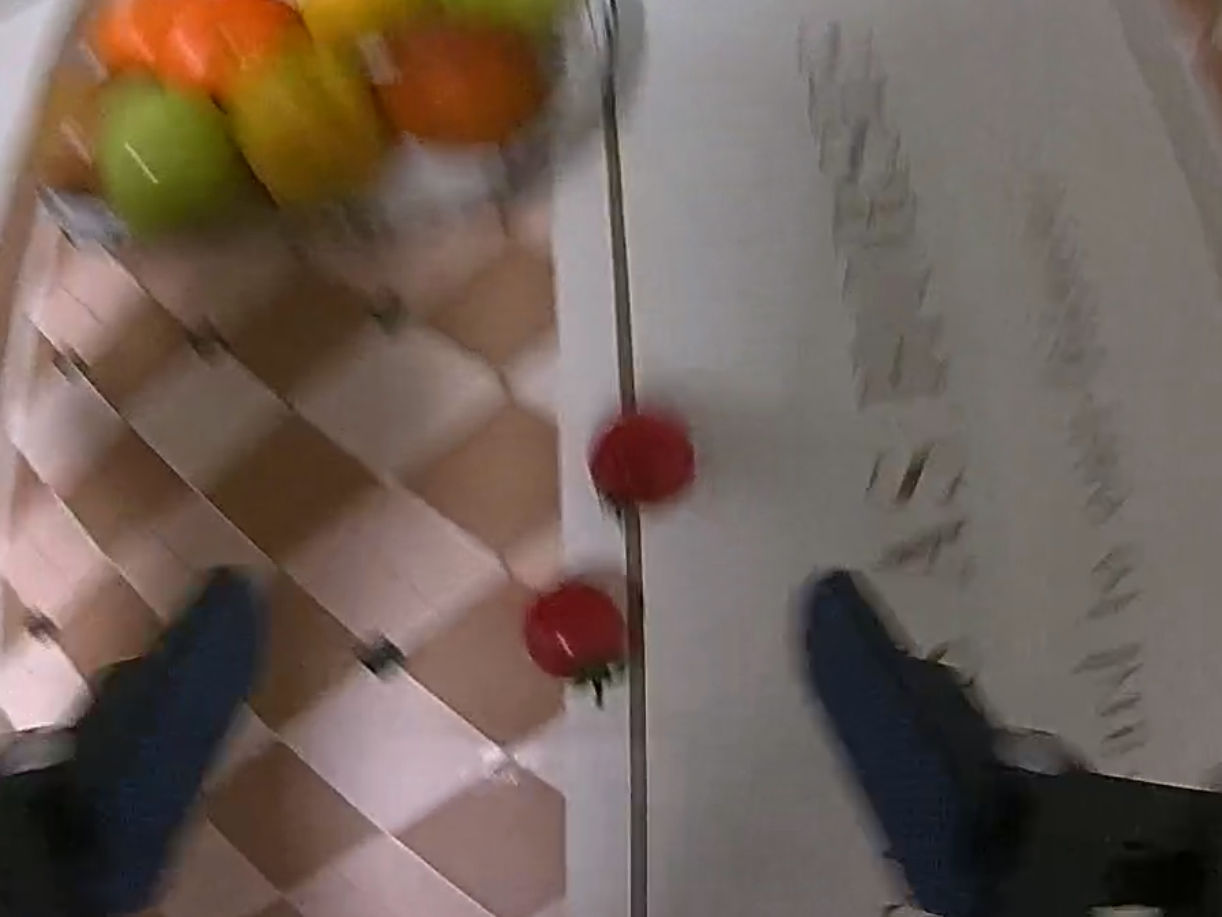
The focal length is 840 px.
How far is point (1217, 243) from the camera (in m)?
0.23
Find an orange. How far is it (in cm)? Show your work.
Position in the image: (454, 85)
Endpoints: (376, 85), (545, 85)
Size in the image = 545 - 376 = 169 px
Physical size ~ 5.8 cm
Depth = focal length * physical size / size in the image = 840 * 5.8 / 169 = 28.8 cm
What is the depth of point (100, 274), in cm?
36.1
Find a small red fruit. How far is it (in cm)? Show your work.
Position in the image: (575, 626)
Endpoints: (528, 605), (625, 660)
Size in the image = sqrt((625 - 528)**2 + (660 - 605)**2) = 112 px
Physical size ~ 3.3 cm
Depth = focal length * physical size / size in the image = 840 * 3.3 / 112 = 24.8 cm
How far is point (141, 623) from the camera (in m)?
0.30
